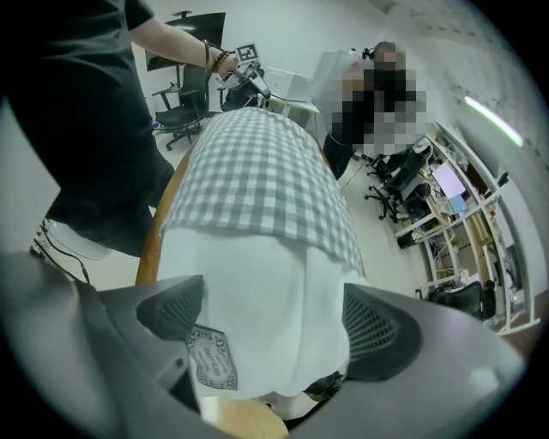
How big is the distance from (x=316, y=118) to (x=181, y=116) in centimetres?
157.1

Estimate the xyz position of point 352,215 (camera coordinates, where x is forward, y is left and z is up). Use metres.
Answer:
(1.405, -0.923, 0.030)

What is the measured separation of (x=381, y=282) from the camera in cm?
105.9

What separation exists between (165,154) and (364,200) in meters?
2.688

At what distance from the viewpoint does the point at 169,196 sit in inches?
12.43

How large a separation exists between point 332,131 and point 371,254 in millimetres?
1279

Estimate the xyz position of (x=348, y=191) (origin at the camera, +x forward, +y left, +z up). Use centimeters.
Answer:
(160.5, -101.1, 36.0)

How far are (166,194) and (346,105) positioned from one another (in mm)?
1121

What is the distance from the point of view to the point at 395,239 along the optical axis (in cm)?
139.6

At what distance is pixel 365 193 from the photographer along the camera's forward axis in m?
1.696

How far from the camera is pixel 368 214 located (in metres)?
1.483

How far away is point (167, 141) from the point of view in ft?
4.455

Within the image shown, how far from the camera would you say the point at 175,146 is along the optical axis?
52.71 inches

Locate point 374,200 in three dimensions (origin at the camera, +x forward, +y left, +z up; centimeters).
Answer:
(167.3, -151.6, 27.2)

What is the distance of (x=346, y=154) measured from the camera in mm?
870

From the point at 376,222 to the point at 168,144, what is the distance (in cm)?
281.6

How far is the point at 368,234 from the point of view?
4.347 ft
